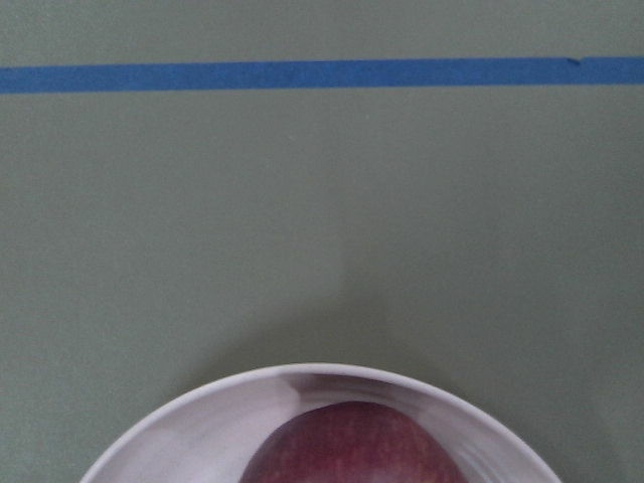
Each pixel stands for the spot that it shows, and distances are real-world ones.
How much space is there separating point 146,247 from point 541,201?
15.1 cm

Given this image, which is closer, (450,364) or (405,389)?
(405,389)

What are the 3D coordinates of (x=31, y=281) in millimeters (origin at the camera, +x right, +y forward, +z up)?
(-114, 184, -15)

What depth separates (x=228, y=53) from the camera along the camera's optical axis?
17.5cm

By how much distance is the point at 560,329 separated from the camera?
6.97 inches

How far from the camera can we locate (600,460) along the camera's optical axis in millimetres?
179

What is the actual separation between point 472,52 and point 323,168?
0.227ft

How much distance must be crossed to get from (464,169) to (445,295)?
48 millimetres

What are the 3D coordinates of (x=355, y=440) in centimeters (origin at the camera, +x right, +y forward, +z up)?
(1.1, 14.7, -6.2)

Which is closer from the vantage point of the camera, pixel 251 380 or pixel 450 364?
pixel 251 380

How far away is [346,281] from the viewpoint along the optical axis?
0.587 ft

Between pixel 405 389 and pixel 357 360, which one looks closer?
pixel 405 389

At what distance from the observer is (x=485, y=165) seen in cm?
17.4

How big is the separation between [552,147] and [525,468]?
113mm

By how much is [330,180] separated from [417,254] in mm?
43

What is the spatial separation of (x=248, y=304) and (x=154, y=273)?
3.8 cm

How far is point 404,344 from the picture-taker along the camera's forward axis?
179 mm

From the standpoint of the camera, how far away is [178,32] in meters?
0.17

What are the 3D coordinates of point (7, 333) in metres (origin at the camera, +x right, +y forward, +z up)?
(-0.125, 0.185, -0.036)

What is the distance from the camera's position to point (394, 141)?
17.5 centimetres

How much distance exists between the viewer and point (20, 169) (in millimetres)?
181
